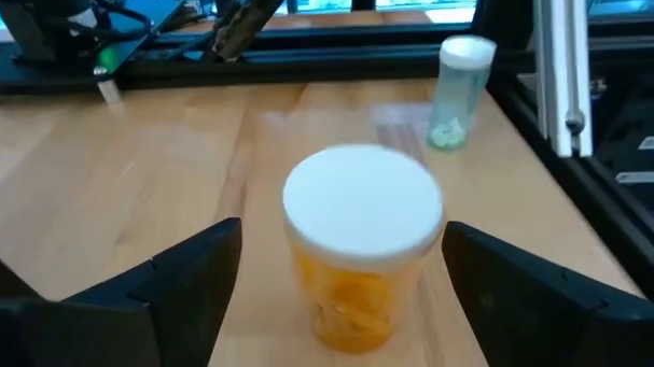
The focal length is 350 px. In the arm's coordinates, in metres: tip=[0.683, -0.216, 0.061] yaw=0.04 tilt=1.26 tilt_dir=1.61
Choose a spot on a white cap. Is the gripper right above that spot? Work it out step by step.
White cap: at (362, 250)
Where the gripper would land: (344, 236)
Offset right in the image ≈ 0.002 m
Offset up in the image ≈ -0.017 m
Image right, in the arm's axes = (cos(yaw), sin(yaw)) = (cos(0.04), sin(0.04)) = (0.999, 0.040)
Image up, in the arm's axes = (-sin(yaw), cos(yaw)) = (-0.040, 0.999)
Move = offset right · image right + offset up · image up = 0.002 · (0.999, 0.040) + (-0.017) · (-0.040, 0.999) = (0.003, -0.017) m
Goal = tip + move = (0.683, -0.216) + (0.003, -0.017) = (0.686, -0.233) m
Length of the move = √(0.003² + (-0.017)²) = 0.017 m
Lined up (within 0.02 m)? 0.017 < 0.02, so yes
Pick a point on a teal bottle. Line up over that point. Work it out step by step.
Teal bottle: at (459, 90)
Where the gripper would land: (344, 236)
Offset right in the image ≈ 0.071 m
Offset up in the image ≈ 0.106 m
Image right, in the arm's axes = (cos(yaw), sin(yaw)) = (cos(0.04), sin(0.04)) = (0.999, 0.040)
Image up, in the arm's axes = (-sin(yaw), cos(yaw)) = (-0.040, 0.999)
Move = offset right · image right + offset up · image up = 0.071 · (0.999, 0.040) + 0.106 · (-0.040, 0.999) = (0.067, 0.109) m
Goal = tip + move = (0.683, -0.216) + (0.067, 0.109) = (0.750, -0.107) m
Length of the move = √(0.067² + 0.109²) = 0.128 m
Lined up before moving (within 0.02 m)? 0.128 ≥ 0.02, so no
